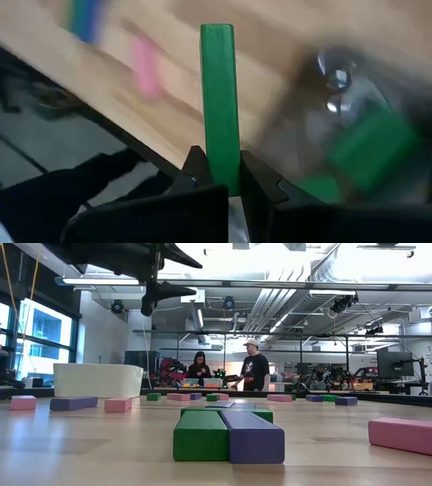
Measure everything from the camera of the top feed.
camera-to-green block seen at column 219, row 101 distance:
9.5 centimeters
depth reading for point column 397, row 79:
20.7 centimeters
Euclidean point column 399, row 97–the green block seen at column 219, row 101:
20.8 centimeters
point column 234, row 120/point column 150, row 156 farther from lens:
point column 150, row 156
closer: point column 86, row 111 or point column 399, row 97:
point column 399, row 97
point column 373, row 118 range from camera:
22.1 centimeters
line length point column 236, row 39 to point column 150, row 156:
21.3 centimeters
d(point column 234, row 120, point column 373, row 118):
19.4 centimeters
